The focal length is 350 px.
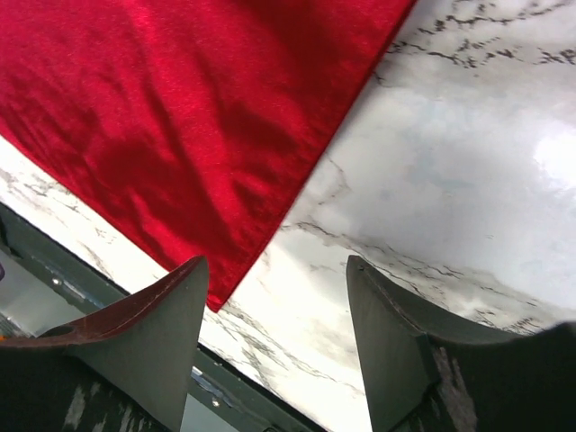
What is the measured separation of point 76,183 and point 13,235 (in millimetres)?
242

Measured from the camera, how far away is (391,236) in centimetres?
14.4

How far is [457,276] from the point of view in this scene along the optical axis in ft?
0.46

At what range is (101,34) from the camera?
0.16 metres

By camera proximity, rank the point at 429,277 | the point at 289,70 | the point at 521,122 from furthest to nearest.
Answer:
the point at 429,277 → the point at 289,70 → the point at 521,122

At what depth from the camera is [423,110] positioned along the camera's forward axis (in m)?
0.11

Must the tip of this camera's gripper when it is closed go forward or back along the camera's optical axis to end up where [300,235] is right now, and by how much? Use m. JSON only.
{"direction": "forward", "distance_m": 0.021}

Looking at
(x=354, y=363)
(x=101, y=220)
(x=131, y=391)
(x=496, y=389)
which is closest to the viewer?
(x=496, y=389)

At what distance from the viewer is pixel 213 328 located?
281 mm

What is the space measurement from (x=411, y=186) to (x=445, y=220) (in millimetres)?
17

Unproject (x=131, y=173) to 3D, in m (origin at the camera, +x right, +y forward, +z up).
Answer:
(-0.094, 0.209, 0.026)

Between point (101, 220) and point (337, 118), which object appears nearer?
point (337, 118)

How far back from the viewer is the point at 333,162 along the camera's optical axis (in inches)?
5.42

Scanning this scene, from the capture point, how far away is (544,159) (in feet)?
0.33

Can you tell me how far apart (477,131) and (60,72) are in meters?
0.21

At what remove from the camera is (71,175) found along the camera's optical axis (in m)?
0.25

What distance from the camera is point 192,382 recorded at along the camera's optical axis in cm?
38.5

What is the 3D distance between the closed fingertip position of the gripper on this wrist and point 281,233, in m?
0.03

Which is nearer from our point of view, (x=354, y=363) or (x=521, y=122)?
(x=521, y=122)

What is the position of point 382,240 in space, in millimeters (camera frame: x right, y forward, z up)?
(38, 147, -10)

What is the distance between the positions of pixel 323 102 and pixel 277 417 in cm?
30.2

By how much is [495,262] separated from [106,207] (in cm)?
24.1

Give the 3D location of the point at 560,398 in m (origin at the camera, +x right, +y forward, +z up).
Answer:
(0.028, 0.036, -0.019)

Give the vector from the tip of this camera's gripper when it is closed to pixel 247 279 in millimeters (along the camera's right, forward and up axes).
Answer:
(-20, 67, -18)

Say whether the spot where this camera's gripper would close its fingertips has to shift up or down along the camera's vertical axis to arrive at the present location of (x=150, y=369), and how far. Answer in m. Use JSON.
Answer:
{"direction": "down", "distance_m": 0.018}

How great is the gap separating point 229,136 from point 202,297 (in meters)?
0.07

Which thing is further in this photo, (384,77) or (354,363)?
(354,363)
